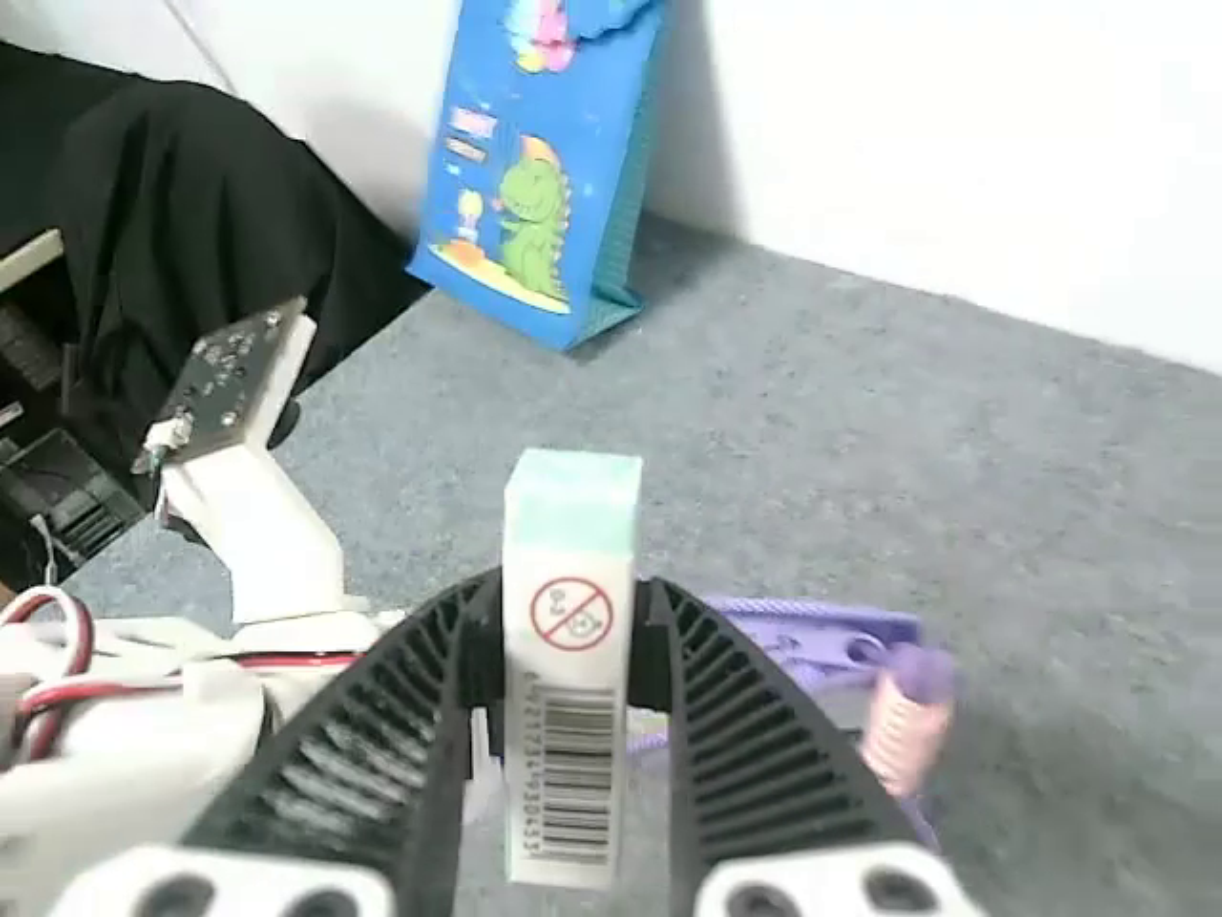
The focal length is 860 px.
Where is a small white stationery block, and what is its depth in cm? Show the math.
Location: (568, 669)
Edges: (504, 665), (627, 672)
Span in pixels = √((627 - 504)² + (672 - 665)²) = 123 px
Physical span ≈ 1.8 cm
Depth = focal length × physical span / span in pixels = 860 × 1.8 / 123 = 12.6 cm
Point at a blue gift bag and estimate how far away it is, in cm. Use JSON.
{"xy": [545, 174], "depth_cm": 61.9}
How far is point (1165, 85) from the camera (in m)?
0.38
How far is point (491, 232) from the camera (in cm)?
67.6
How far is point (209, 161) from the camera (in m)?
0.85
